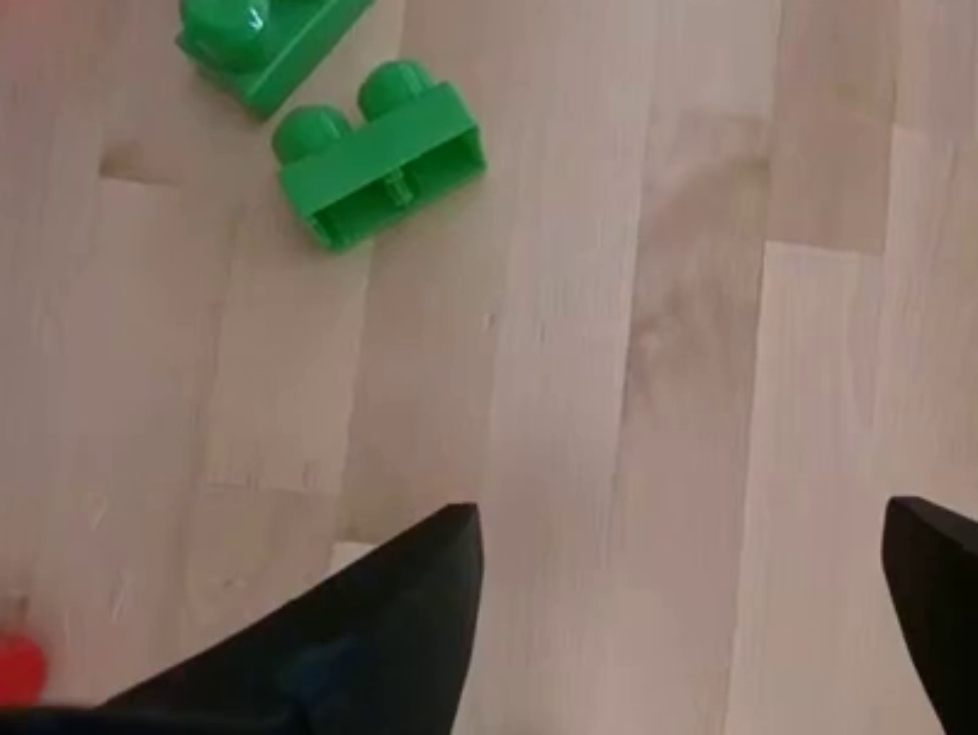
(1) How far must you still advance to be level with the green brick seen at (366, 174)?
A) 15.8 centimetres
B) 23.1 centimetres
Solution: A)
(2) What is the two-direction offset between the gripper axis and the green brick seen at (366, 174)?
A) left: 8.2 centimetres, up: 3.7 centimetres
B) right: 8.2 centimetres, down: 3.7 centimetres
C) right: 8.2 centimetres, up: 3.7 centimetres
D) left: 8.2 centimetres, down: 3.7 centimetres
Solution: A)
